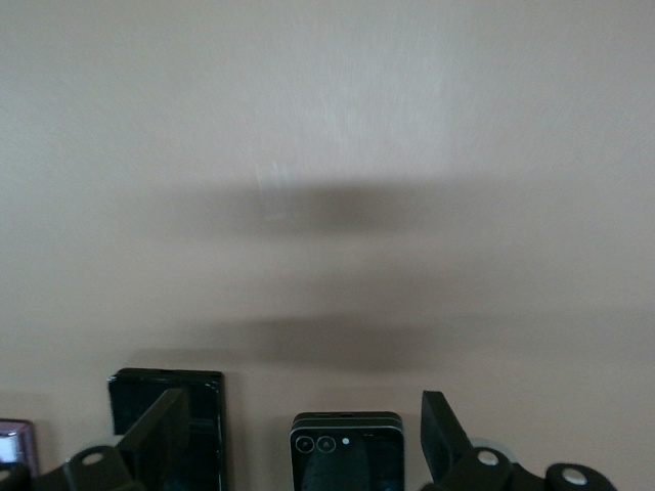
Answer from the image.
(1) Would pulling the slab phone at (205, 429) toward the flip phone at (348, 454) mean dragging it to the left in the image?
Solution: no
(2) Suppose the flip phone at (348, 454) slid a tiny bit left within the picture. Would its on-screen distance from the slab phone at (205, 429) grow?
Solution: no
